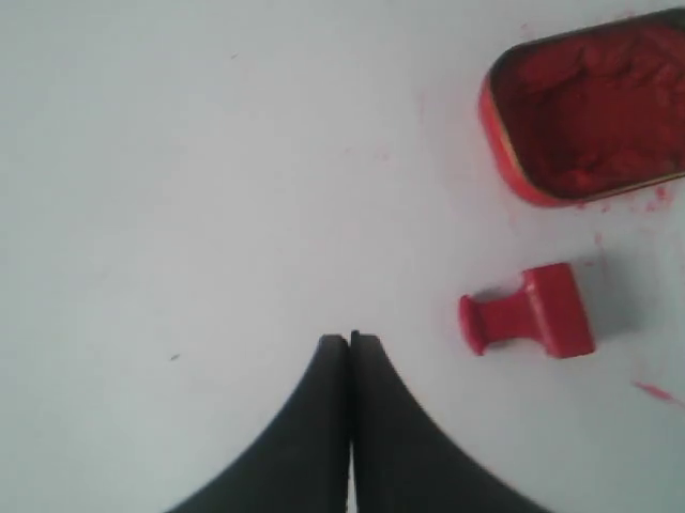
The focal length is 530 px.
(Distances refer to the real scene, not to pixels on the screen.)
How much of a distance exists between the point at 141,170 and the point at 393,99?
0.430ft

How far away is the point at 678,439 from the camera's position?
0.245 meters

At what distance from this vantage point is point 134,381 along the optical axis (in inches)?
9.48

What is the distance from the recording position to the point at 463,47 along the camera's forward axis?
0.280 m

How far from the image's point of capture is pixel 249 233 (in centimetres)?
25.6

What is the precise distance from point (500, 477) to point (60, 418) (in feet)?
0.650

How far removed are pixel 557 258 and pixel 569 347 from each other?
1.88 inches

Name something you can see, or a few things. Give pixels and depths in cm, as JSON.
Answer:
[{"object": "red stamp", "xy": [530, 312], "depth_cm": 23.9}]

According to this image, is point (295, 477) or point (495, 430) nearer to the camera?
point (295, 477)

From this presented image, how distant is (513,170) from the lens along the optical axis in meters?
0.249

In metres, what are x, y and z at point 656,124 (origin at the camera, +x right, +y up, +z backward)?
(0.162, 0.056, -0.273)

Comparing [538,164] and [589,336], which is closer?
[589,336]

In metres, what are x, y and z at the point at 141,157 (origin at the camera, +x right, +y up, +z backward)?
(-0.098, 0.037, -0.261)

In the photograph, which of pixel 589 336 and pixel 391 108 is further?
pixel 391 108

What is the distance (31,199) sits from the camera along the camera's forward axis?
25.5 centimetres

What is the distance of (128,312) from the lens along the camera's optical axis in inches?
9.70

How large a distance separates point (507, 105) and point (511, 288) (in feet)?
0.292

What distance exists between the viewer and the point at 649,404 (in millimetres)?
248
